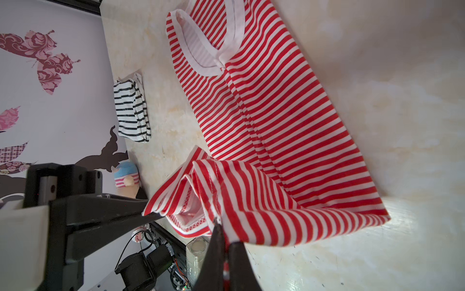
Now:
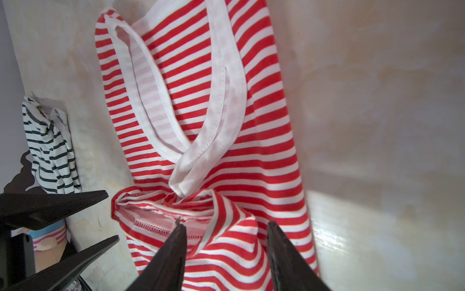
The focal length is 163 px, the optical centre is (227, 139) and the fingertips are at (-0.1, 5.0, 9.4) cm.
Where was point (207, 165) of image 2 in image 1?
[233, 51]
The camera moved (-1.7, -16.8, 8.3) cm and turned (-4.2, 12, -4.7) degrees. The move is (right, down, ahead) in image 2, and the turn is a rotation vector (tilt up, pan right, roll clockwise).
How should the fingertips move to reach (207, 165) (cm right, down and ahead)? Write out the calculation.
Match in image 1: (233, 51)
Lens distortion: small, but non-square pixels can throw off triangulation
Depth by eye ≈ 13.9 cm
Right of the camera ≈ -1.6 cm
Down from the camera ≈ 2.1 cm
From the fingertips = (right, down, depth) − fingertips = (-1.6, 2.1, 13.9) − (-0.1, 5.0, 9.4) = (-1.5, -2.9, 4.5) cm
Would closing now pinch that exact spot? no
